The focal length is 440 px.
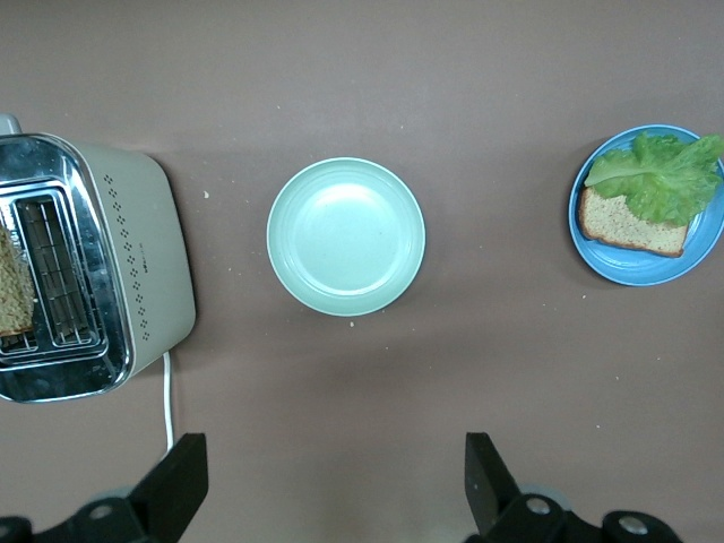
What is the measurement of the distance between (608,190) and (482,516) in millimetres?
514

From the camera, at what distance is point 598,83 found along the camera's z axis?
21.06 inches

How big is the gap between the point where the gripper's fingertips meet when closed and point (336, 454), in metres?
0.50

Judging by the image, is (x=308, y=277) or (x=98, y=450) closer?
(x=308, y=277)

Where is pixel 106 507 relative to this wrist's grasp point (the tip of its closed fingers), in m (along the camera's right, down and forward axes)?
(-0.052, -0.007, -0.060)

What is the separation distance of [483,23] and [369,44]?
140 mm

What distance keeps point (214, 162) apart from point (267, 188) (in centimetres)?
7.4

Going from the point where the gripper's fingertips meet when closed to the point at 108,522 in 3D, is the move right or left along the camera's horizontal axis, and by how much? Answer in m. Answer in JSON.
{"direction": "left", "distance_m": 0.049}

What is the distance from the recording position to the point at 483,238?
1.867 feet

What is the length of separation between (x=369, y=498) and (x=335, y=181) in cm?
45.2

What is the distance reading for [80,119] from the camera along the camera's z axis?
0.55 meters

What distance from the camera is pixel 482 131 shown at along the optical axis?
0.55 meters

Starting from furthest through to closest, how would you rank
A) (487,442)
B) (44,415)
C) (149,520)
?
(44,415), (487,442), (149,520)

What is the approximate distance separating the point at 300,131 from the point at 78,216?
0.27 meters

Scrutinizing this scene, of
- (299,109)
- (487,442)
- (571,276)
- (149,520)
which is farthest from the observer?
(571,276)

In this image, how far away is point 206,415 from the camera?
0.61 metres

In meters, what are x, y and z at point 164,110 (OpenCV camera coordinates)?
(-0.251, -0.207, 0.543)

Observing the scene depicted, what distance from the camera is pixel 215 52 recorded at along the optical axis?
53.1 centimetres

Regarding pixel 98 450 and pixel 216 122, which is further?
pixel 98 450

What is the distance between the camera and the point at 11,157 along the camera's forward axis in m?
0.38

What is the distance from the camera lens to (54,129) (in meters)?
0.55

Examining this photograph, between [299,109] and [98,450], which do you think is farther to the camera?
[98,450]

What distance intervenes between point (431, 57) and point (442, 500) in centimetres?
60.4

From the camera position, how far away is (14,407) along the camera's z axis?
614mm

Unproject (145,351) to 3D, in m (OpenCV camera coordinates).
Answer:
(-0.224, 0.076, 0.444)

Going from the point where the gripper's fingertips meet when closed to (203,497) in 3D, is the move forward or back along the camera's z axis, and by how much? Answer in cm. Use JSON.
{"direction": "back", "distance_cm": 1.9}

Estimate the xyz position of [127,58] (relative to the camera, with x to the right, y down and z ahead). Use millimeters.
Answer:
(-293, -268, 533)
